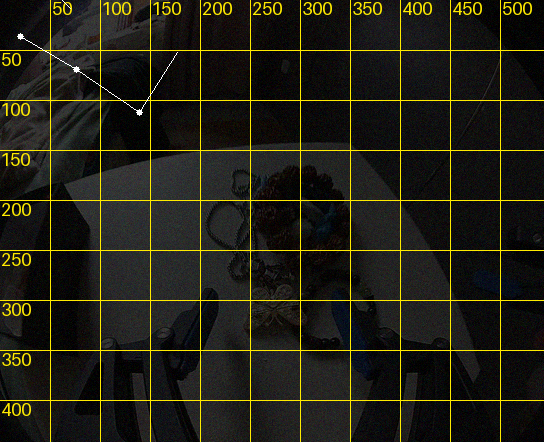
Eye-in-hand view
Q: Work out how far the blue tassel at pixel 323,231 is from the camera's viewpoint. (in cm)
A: That's 15.5 cm.
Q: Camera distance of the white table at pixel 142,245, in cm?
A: Its depth is about 14.0 cm.
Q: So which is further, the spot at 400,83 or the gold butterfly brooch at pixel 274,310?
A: the spot at 400,83
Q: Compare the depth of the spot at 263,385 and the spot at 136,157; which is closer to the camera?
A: The spot at 263,385 is closer.
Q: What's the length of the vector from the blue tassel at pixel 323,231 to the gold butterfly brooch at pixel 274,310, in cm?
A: Roughly 6.9 cm in a straight line.
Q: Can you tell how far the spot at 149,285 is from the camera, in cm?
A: I'd say 12.5 cm.
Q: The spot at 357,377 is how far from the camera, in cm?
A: That's 11.5 cm.
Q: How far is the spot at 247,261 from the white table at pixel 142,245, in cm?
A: Approximately 8.4 cm.
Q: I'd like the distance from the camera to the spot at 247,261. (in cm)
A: I'd say 14.6 cm.
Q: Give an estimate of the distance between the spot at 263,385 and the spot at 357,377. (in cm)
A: They're about 6.7 cm apart.
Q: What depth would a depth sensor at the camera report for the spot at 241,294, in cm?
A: It's 13.7 cm away.
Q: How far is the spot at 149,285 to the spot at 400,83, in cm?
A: About 72.8 cm apart.
